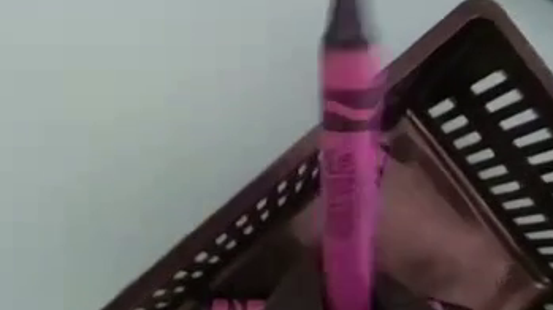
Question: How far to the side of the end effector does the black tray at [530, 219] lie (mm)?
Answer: Right: 69 mm

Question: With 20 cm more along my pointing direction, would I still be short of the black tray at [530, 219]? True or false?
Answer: False

